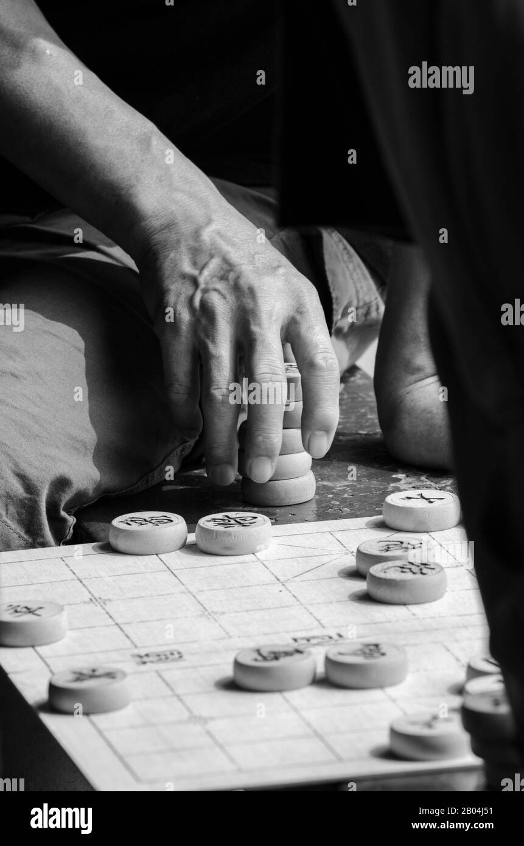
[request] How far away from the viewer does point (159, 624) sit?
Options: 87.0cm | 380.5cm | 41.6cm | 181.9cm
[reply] 87.0cm
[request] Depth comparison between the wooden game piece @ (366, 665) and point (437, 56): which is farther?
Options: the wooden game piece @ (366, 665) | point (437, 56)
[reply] the wooden game piece @ (366, 665)
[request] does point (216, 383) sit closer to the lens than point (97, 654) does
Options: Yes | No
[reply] No
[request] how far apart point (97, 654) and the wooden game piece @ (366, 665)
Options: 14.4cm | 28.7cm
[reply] 14.4cm
